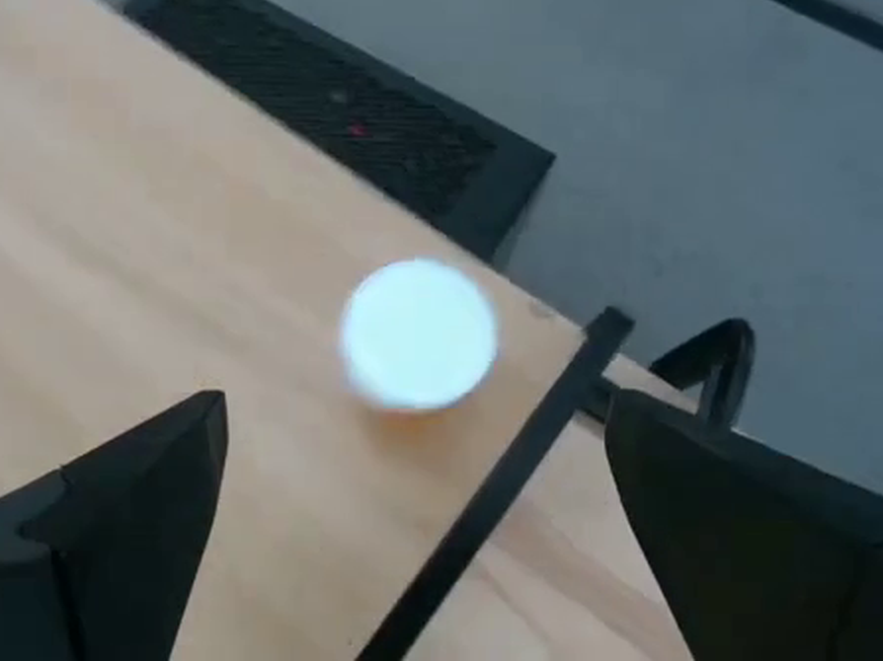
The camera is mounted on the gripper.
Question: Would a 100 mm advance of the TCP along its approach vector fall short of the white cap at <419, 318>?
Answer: nope

